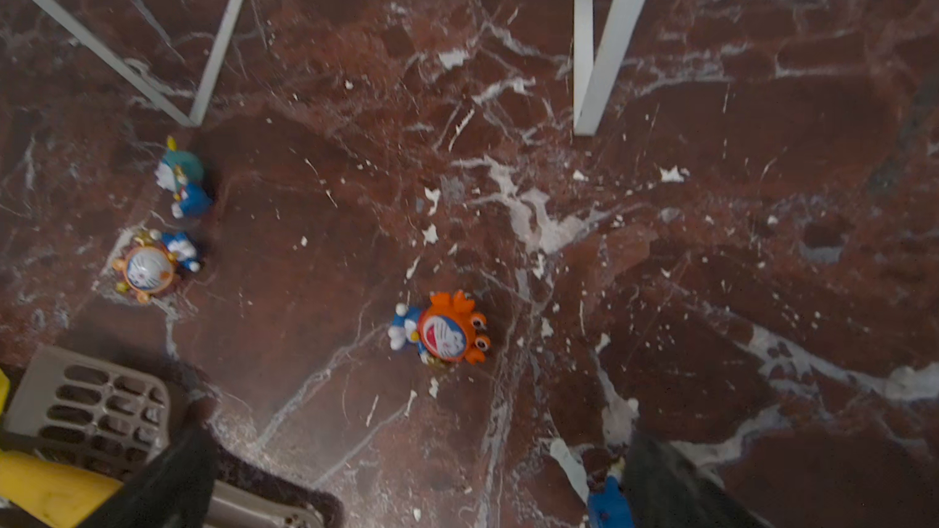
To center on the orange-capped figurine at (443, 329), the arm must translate right.
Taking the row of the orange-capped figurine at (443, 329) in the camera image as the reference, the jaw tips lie below it.
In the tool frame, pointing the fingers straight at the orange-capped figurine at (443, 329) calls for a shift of 17 mm to the right and 55 mm down.
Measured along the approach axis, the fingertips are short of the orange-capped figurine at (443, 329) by 98 mm.
